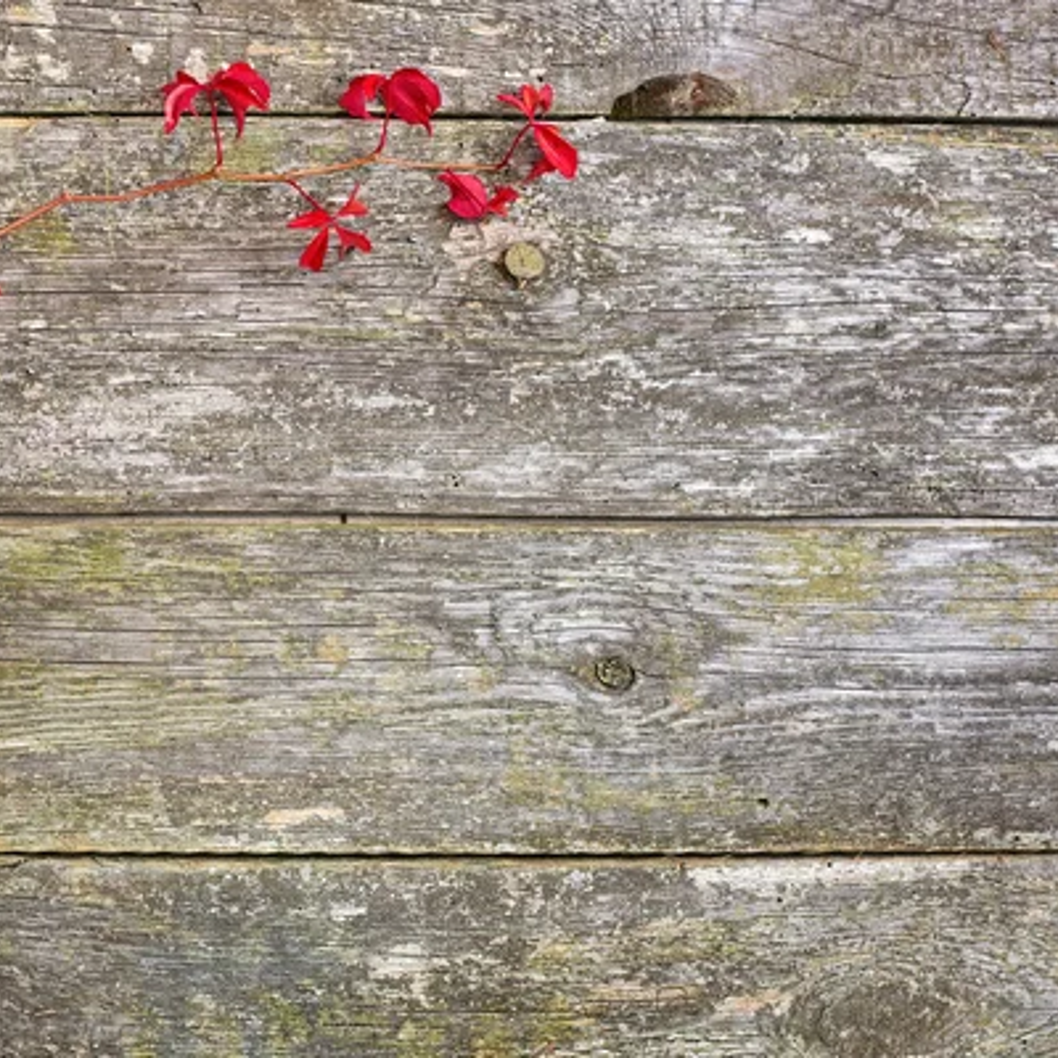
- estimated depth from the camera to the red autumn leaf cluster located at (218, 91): 81.7 cm.
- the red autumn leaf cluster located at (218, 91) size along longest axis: 4.2 cm.
